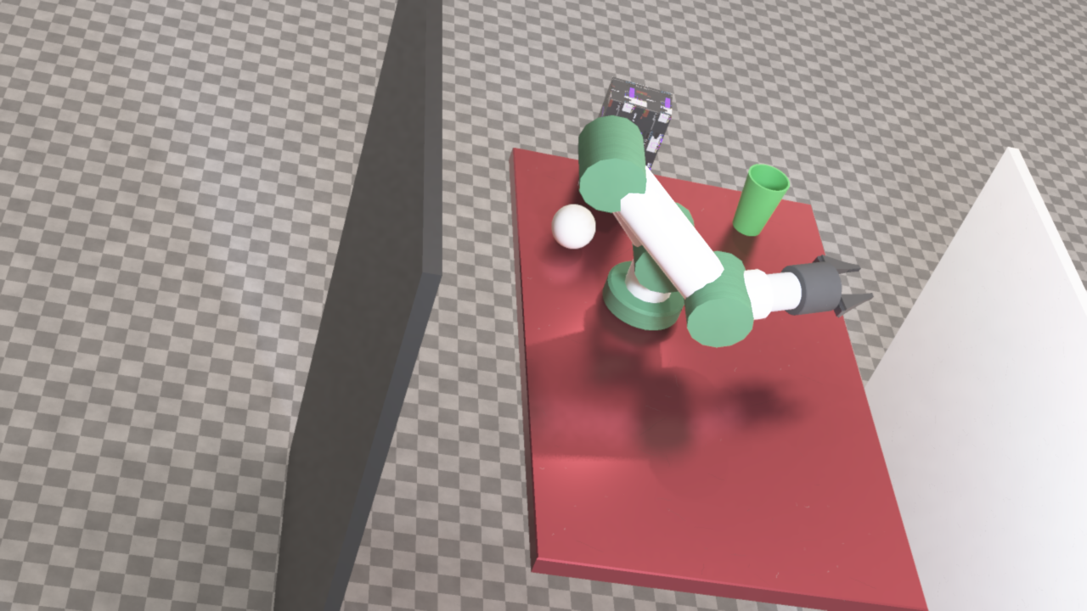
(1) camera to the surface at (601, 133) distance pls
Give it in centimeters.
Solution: 202
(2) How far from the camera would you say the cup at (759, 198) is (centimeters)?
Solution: 236
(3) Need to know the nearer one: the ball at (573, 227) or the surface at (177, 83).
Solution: ball at (573, 227)
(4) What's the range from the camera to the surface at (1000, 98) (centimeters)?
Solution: 478
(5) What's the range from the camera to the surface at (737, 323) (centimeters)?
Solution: 204
